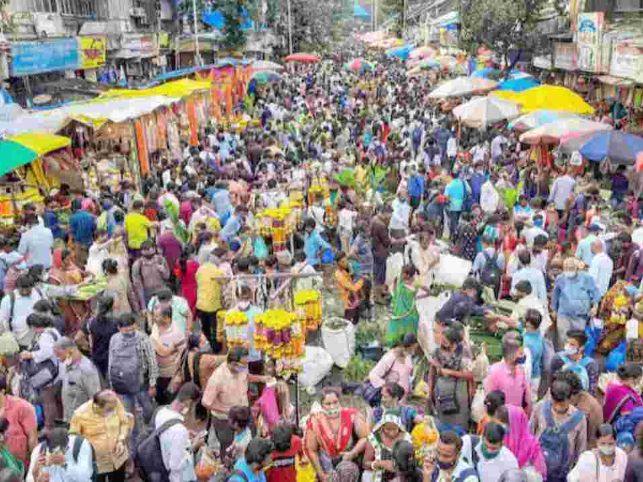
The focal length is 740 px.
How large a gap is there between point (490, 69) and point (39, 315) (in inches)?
937

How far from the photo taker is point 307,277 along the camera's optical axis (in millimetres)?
7297

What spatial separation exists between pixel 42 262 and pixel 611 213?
348 inches

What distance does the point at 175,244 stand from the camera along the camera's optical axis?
9081 millimetres

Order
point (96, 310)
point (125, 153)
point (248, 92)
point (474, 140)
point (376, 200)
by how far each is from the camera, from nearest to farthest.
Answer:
point (96, 310), point (376, 200), point (125, 153), point (474, 140), point (248, 92)

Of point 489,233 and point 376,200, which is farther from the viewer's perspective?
point 376,200

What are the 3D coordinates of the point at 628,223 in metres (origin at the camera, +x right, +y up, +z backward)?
(4.11, 0.23, -9.78)

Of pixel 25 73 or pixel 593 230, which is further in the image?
pixel 25 73

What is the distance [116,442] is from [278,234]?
15.8 ft

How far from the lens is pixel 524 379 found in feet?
18.0

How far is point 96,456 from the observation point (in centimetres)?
523

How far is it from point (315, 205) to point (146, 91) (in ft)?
26.3

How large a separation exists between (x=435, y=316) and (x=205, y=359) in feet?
7.32

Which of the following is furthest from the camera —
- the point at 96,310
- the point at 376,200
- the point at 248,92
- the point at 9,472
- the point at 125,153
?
the point at 248,92

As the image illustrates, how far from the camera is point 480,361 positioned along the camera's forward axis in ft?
18.9

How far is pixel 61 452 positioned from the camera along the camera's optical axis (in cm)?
481

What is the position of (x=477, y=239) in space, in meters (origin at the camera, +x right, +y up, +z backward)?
(2.11, 0.01, -9.96)

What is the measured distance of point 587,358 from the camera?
5.82 meters

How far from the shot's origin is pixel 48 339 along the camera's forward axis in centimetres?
602

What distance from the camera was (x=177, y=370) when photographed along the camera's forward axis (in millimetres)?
6509

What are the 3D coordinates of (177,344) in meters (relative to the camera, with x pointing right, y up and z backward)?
(-1.26, -0.91, -6.51)

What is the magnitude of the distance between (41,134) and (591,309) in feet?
30.1

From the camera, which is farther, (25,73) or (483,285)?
(25,73)
